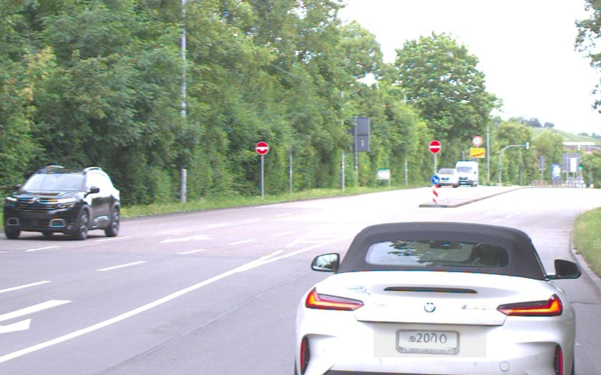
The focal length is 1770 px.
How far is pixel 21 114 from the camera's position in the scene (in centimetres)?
4933

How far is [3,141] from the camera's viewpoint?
4982 cm

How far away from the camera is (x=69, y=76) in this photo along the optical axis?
5234cm

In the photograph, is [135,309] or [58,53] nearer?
[135,309]

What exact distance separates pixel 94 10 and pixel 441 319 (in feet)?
155

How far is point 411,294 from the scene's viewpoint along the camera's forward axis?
1077cm

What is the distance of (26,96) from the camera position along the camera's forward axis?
174 feet

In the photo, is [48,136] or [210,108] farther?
[210,108]

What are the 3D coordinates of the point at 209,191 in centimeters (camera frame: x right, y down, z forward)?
(-368, 14, 7157)

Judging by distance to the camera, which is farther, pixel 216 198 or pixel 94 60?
pixel 216 198

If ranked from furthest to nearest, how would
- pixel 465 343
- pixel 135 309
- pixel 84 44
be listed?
1. pixel 84 44
2. pixel 135 309
3. pixel 465 343

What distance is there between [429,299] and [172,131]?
50.1 m

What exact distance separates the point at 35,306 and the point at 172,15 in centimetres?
4487

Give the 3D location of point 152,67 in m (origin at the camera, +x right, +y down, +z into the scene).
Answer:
(-4.89, -3.93, 58.33)

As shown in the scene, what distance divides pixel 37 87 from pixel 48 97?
9.66 ft

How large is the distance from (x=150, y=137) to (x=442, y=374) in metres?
46.4

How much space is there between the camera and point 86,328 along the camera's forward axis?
18733 mm

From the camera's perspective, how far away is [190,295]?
932 inches

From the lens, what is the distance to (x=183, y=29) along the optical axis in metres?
58.9

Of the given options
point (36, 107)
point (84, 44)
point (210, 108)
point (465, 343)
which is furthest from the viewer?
point (210, 108)

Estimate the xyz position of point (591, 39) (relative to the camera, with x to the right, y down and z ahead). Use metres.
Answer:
(10.08, -5.07, 61.41)

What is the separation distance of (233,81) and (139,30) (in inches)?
876

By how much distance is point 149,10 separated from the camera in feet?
220
